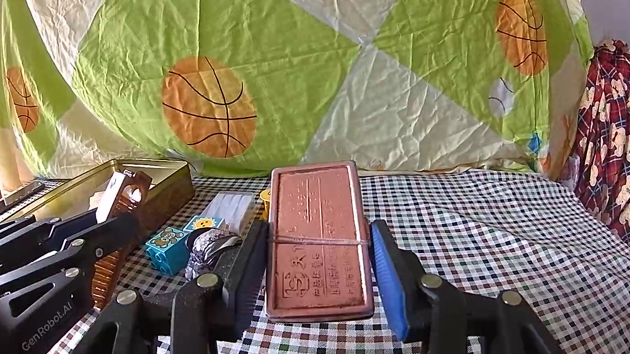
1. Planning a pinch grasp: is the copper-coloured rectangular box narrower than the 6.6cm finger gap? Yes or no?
yes
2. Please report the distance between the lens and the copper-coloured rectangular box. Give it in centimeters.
10.0cm
